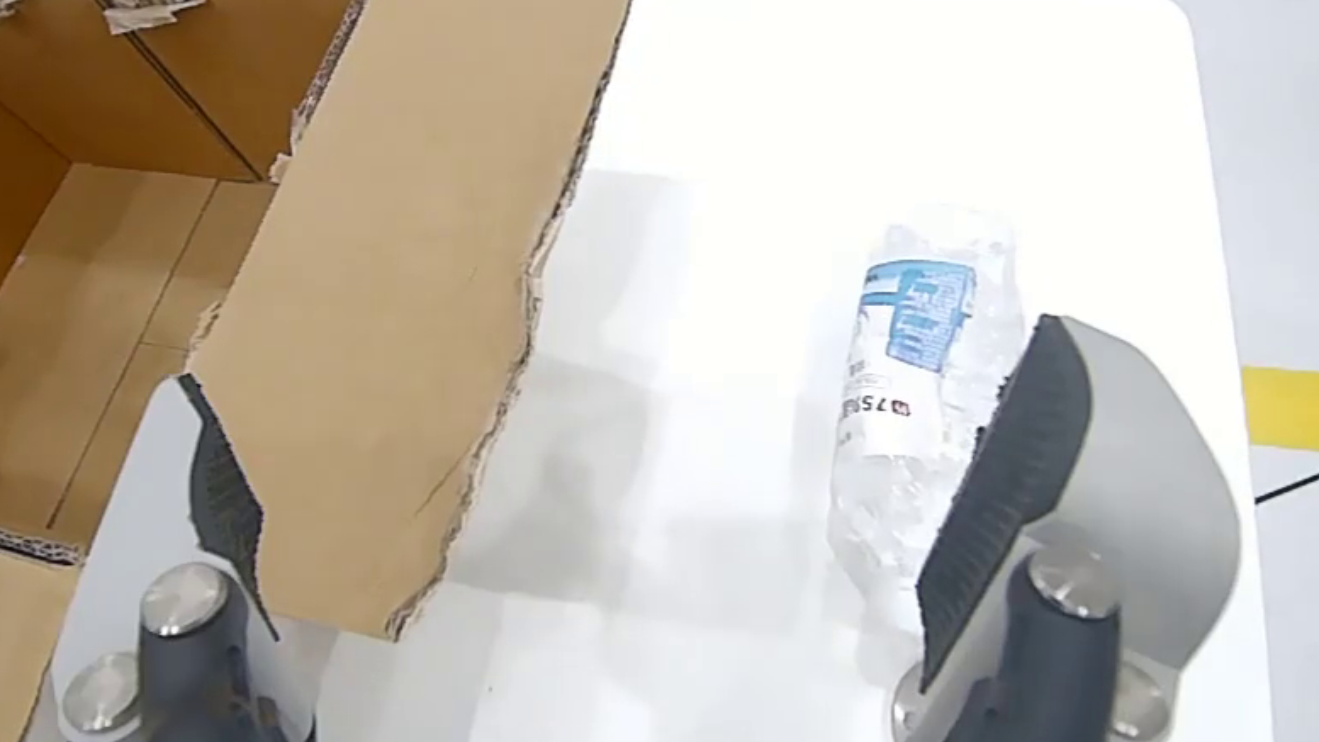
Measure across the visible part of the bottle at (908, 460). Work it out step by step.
True span ≈ 17.7 cm
Edge pixels: (873, 611), (968, 209)
Apparent span = √((968 - 873)² + (611 - 209)²) = 413 px
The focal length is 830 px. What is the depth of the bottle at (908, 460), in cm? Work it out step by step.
Depth = focal length × true span / apparent span = 830 × 17.7 / 413 = 35.6 cm
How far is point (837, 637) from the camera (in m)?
0.341
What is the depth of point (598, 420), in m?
0.395
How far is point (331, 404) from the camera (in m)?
0.233
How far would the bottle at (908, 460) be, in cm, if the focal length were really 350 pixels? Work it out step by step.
Depth = focal length × true span / apparent span = 350 × 17.7 / 413 = 15.0 cm
